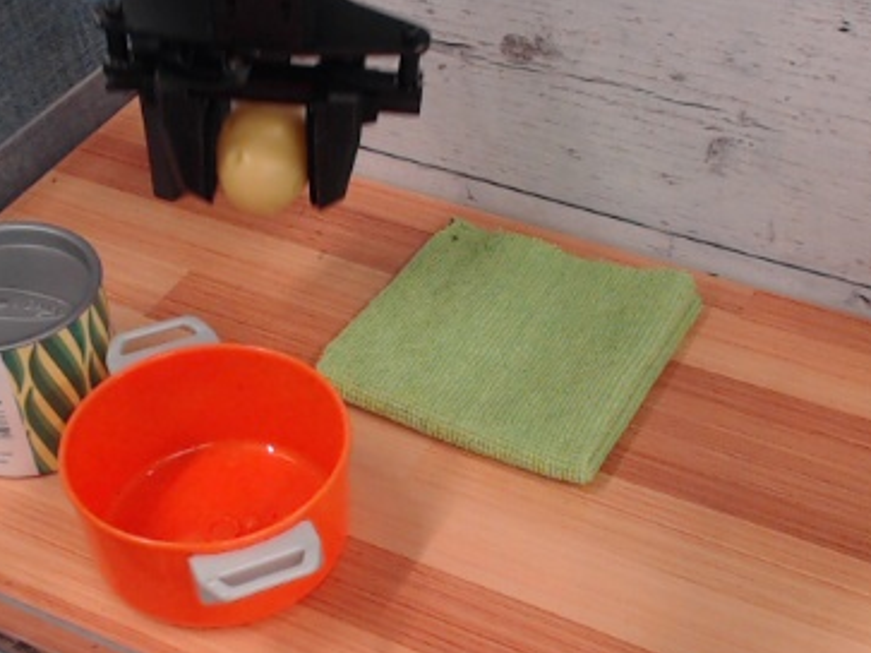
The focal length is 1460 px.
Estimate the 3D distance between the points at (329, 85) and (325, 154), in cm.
2.3
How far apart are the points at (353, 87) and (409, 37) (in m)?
0.023
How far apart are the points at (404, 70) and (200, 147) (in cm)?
7.1
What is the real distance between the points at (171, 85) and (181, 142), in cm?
2.3
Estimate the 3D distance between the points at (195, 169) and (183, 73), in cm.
3.7
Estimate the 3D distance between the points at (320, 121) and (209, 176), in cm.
4.9
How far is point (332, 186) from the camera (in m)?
0.485
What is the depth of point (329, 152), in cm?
47.1
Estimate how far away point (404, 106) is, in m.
0.467
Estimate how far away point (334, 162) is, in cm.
47.5
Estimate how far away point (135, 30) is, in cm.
44.2
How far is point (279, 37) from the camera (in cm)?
43.8
